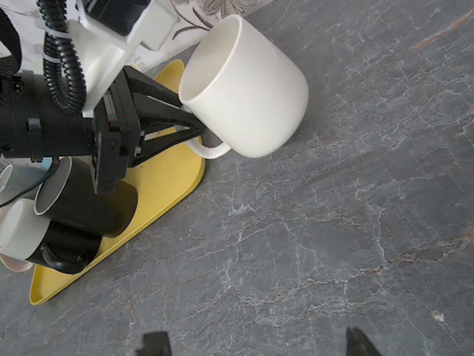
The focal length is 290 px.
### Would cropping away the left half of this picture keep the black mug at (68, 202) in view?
No.

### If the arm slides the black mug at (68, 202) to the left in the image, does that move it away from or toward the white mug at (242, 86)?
Away from.

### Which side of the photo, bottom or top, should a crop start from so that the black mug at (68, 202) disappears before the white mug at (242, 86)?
Bottom.

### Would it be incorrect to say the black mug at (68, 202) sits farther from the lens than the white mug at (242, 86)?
No.

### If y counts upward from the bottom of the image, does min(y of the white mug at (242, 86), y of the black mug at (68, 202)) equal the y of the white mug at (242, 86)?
No.

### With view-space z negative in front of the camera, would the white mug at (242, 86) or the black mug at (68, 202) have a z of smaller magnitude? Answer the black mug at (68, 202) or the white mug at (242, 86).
The white mug.

